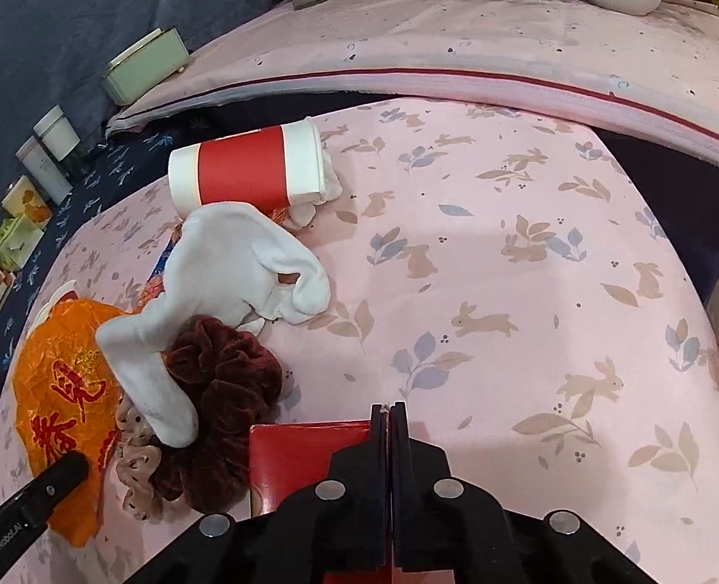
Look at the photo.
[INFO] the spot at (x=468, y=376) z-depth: 14.6 cm
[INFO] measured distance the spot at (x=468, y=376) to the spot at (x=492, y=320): 2.9 cm
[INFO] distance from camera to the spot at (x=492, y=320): 15.8 cm
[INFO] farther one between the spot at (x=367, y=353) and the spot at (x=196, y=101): the spot at (x=196, y=101)
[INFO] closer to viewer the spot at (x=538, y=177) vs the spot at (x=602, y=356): the spot at (x=602, y=356)
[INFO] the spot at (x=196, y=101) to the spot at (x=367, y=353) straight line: 50.6 cm
